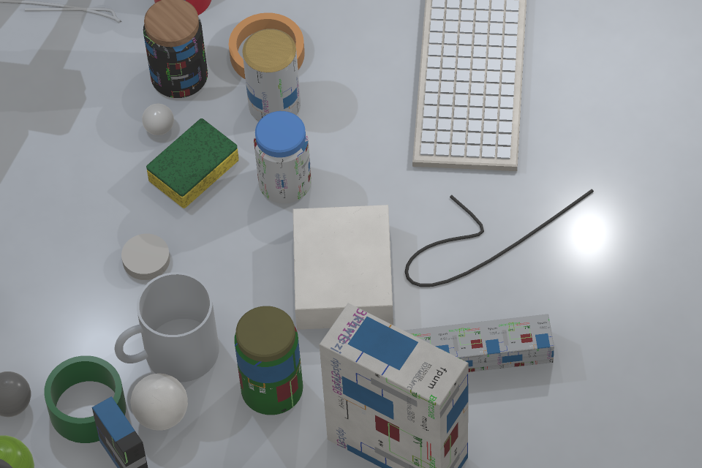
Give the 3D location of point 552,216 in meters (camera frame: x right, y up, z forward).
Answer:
(0.247, 0.022, 3.432)

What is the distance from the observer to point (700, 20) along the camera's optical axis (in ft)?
11.757

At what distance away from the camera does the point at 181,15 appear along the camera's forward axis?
11.355 feet

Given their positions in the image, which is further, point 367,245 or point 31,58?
point 31,58

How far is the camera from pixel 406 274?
11.118 feet

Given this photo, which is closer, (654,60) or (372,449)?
(372,449)

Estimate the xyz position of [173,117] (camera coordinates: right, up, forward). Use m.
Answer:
(-0.222, 0.146, 3.504)

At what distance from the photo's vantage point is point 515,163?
345.9 centimetres

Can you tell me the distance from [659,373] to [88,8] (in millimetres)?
896

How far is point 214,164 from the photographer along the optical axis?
3.449 meters

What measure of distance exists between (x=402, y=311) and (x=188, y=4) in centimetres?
47.3

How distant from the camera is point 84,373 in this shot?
331.2 cm

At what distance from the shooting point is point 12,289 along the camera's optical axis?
3.402 meters

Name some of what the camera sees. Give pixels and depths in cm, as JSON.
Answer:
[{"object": "ball", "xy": [13, 394], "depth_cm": 326.7}]

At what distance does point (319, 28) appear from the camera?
11.802 feet

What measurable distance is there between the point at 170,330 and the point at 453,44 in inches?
21.08

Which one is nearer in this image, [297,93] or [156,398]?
[156,398]

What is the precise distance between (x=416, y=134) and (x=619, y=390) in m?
0.432
